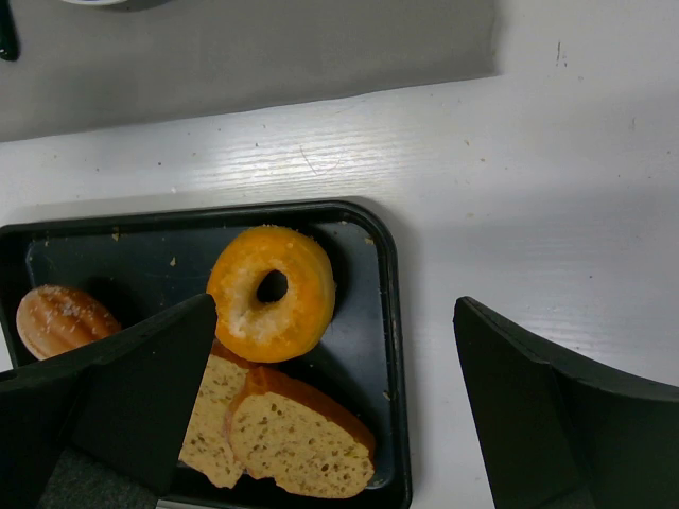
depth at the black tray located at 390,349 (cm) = 27.2
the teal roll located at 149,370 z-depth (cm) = no teal roll in this image
